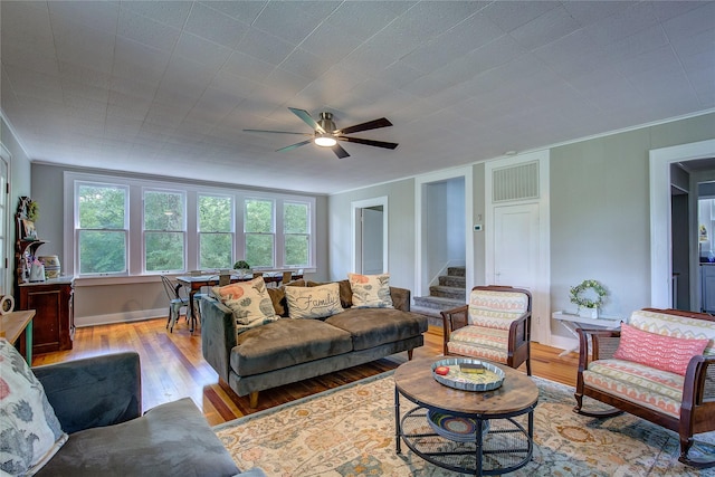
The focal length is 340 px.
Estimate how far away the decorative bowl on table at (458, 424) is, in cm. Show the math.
Edge pixels: (427, 420), (489, 431)
Real size ≈ 37.9 cm
Size in the image = sqrt((489 - 427)^2 + (431 - 420)^2) = 63 px
Distance from the camera = focal length * real size / size in the image = 340 * 37.9 / 63 = 204.5 cm
